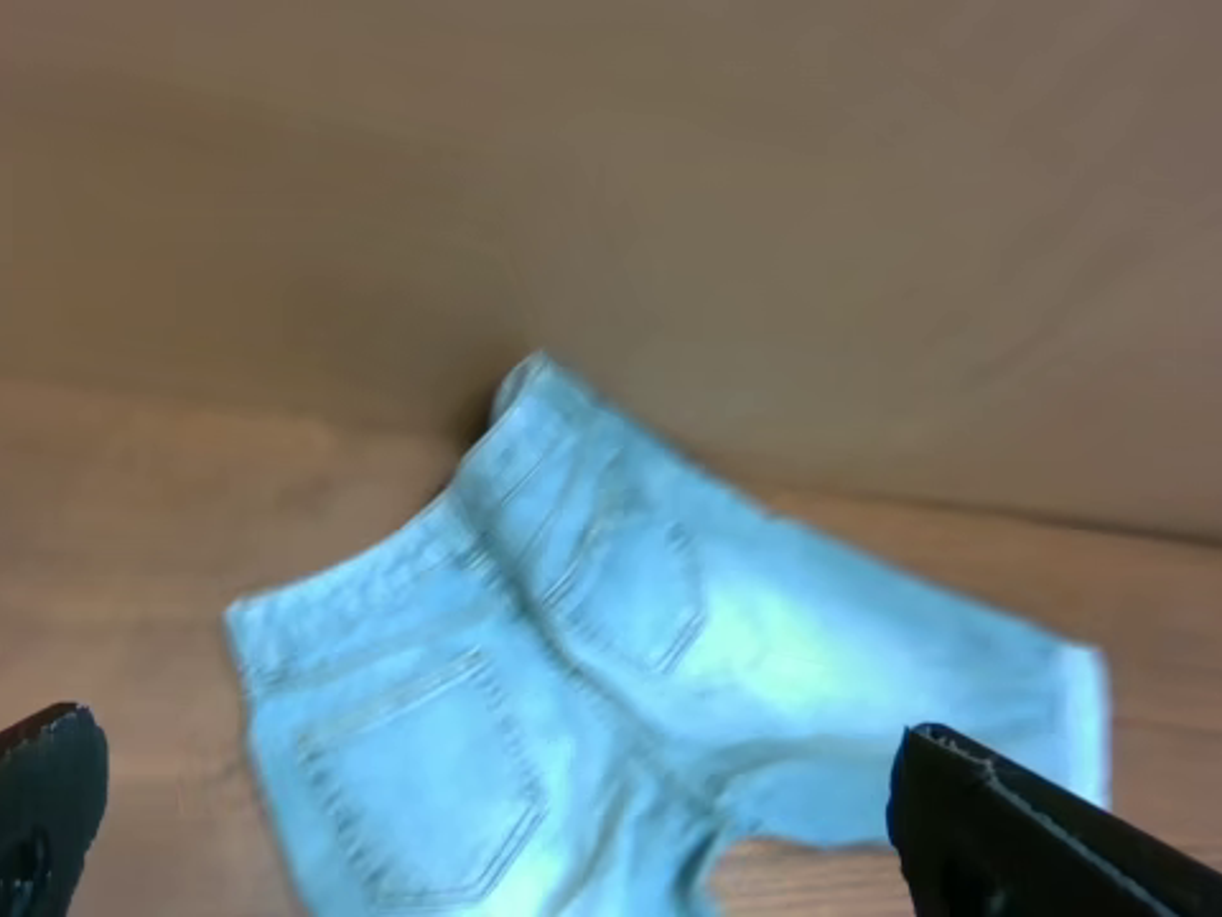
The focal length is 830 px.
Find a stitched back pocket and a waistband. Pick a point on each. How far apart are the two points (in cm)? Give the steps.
Stitched back pocket: at (426, 780), depth: about 52.1 cm
Waistband: at (324, 620), depth: about 55.8 cm
Gap across the image: about 11.9 cm
Depth gap = 55.8 - 52.1 = 3.7 cm
Straight-line distance = sqrt(gap across the image^2 + depth gap^2) = sqrt(11.9^2 + 3.7^2) = 12.5 cm
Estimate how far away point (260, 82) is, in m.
0.35
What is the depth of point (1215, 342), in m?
0.48
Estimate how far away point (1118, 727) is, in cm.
64.3
